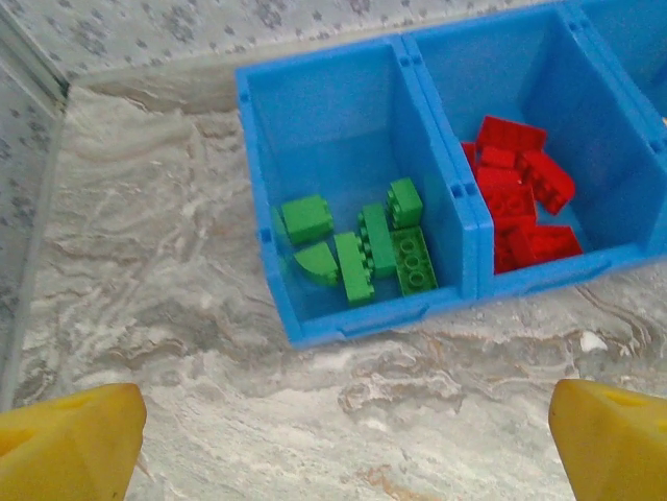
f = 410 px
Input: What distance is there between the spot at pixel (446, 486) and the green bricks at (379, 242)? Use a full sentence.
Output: The distance separating the spot at pixel (446, 486) and the green bricks at (379, 242) is roughly 204 mm.
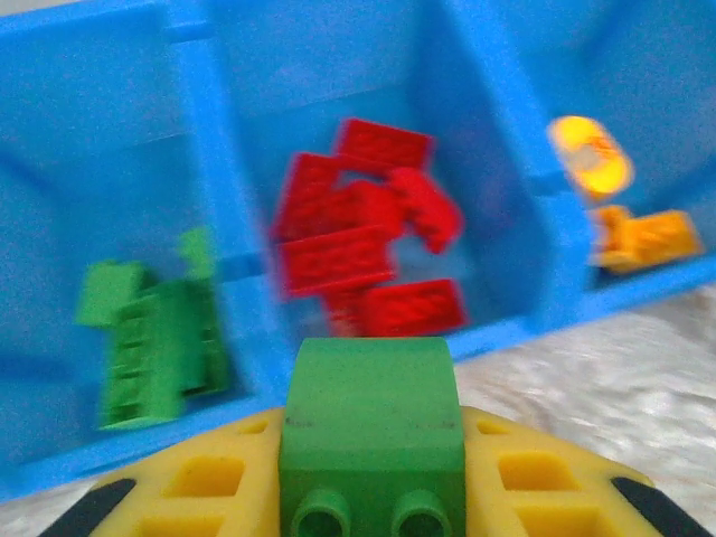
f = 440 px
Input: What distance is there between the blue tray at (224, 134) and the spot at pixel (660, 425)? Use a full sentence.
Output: The distance separating the blue tray at (224, 134) and the spot at pixel (660, 425) is roughly 324 mm.
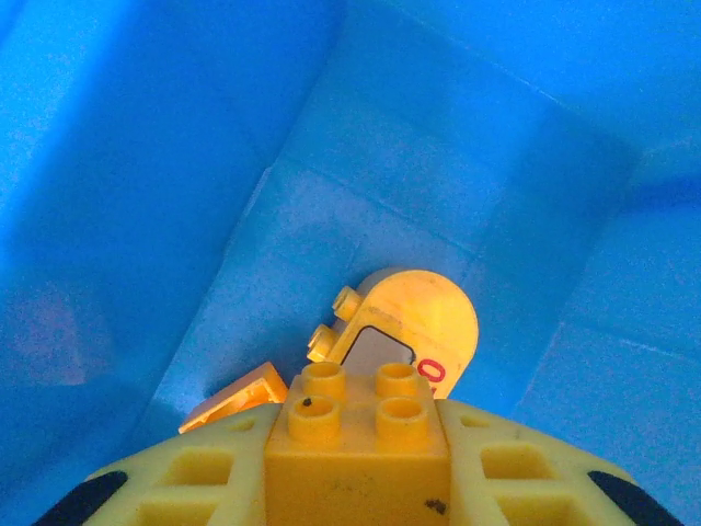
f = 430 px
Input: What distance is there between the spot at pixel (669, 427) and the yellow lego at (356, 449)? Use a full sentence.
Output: The distance separating the spot at pixel (669, 427) and the yellow lego at (356, 449) is roughly 90 mm.
